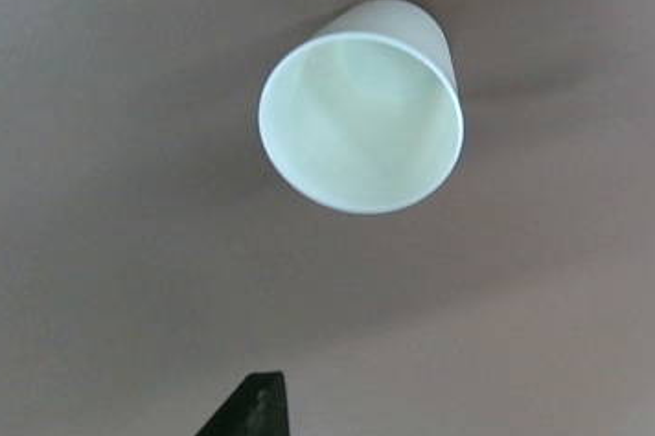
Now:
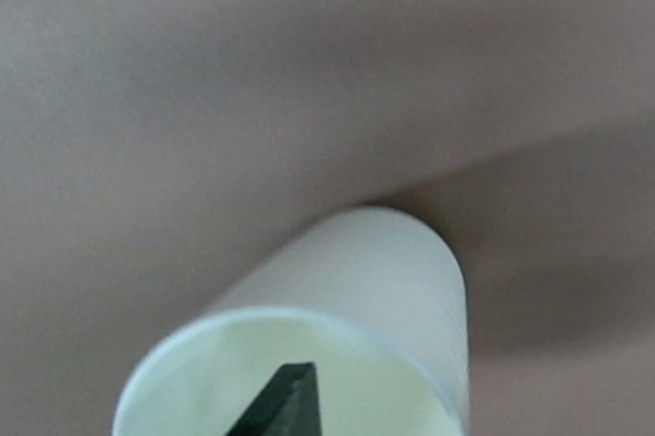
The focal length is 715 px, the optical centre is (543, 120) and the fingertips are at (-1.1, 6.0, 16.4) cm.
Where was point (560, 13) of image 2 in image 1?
out of view
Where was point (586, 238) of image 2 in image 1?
[532, 17]
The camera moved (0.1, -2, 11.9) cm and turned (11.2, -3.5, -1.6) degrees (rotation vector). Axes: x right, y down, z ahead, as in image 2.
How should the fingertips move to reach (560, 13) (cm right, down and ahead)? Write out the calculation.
In image 1: out of view, so can't triangulate
Depth ≈ 20.8 cm
Right of the camera = (x - centre x) × depth / focal length = (560 - 543) × 20.8 / 715 = 0.5 cm
Down from the camera = (y - centre y) × depth / focal length = (13 - 120) × 20.8 / 715 = -3.1 cm
From the fingertips = (right, down, depth) - fingertips = (0.5, -3.1, 20.8) - (-1.1, 6.0, 16.4) = (1.6, -9.1, 4.4) cm
Between the fingers? no
